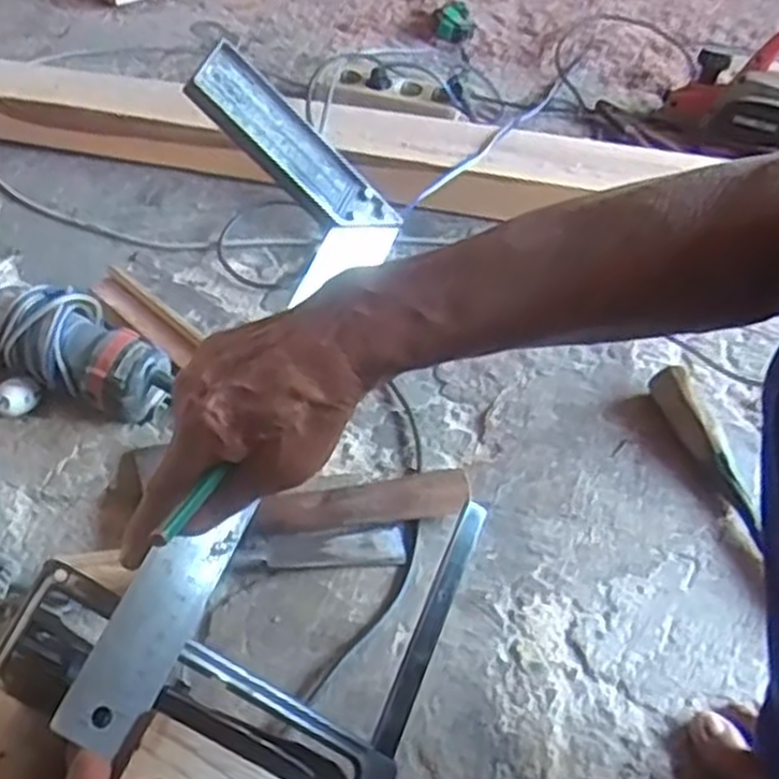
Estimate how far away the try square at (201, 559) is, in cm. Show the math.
Endpoints: (251, 63), (105, 756)
Physical size ~ 36.1 cm
Size in pixels = sqrt((251 - 105)**2 + (756 - 63)**2) = 708 px
Focal length ~ 860 px
Distance = focal length * physical size / size in pixels = 860 * 36.1 / 708 = 43.9 cm
